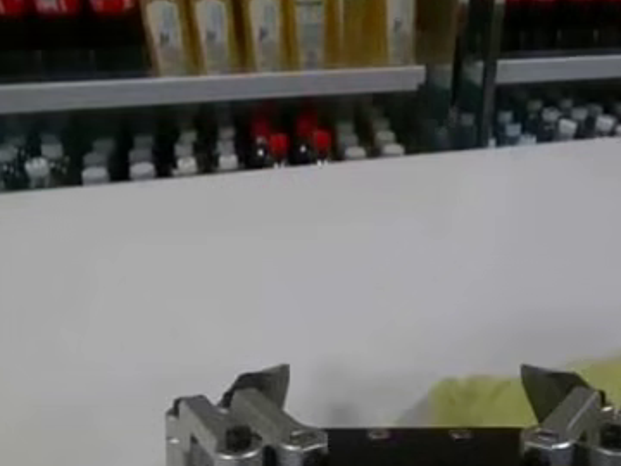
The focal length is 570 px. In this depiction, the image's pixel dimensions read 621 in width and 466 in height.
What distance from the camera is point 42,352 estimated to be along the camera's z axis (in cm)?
28.2

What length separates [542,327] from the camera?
0.279m

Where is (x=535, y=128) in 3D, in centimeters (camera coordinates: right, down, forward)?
(45.0, -20.8, 109.3)

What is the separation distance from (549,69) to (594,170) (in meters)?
0.605

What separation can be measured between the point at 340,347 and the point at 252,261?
0.290 ft

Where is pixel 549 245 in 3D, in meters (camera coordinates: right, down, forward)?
(0.150, 0.008, 0.342)

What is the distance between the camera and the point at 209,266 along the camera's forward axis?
1.097 feet

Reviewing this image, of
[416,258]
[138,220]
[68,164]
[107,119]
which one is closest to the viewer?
[416,258]

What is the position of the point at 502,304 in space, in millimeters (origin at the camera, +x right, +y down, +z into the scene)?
(103, 38, 295)

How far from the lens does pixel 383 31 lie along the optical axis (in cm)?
90.7

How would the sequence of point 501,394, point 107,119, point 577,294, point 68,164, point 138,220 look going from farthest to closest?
point 107,119 > point 68,164 > point 138,220 > point 577,294 > point 501,394

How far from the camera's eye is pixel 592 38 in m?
0.970

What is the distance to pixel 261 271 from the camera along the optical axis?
1.080ft

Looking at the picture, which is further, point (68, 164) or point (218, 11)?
point (68, 164)

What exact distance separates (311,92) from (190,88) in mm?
186

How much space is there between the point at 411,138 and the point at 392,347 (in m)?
0.801

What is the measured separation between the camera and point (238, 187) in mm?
415

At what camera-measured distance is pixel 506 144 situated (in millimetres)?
1083

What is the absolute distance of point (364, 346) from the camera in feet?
0.902

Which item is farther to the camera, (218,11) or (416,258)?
(218,11)

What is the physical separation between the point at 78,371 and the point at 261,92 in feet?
2.286

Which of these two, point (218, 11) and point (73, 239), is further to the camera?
point (218, 11)

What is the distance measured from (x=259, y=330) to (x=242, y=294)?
3.1cm
